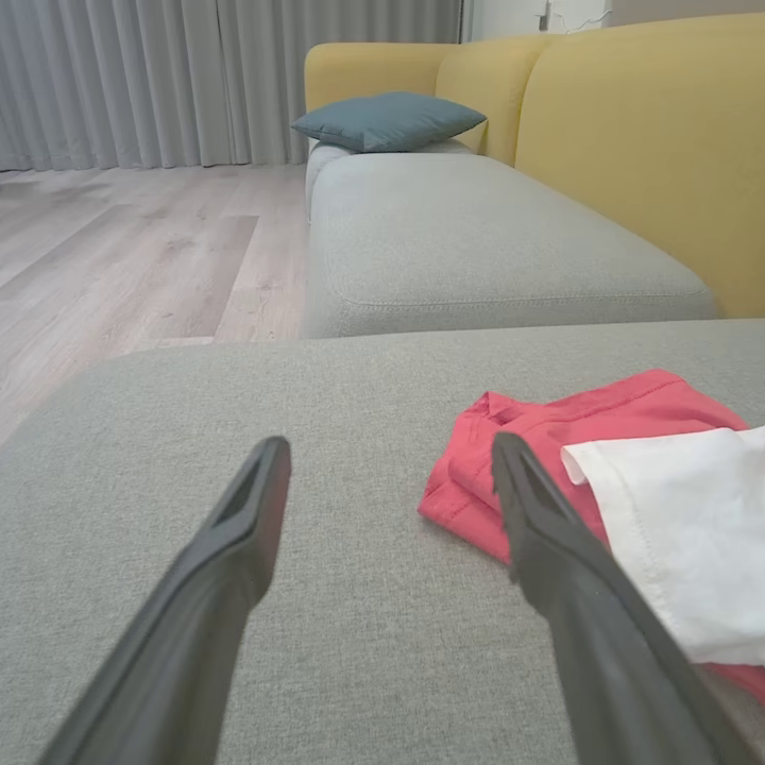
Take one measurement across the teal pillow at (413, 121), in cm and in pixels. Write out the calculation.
True size ~ 64.4 cm
Edge pixels: (292, 125), (483, 119)
Size in pixels = sqrt((483 - 292)**2 + (125 - 119)**2) = 191 px
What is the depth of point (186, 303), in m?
1.483
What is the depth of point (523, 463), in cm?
9.5
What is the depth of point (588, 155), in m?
1.122
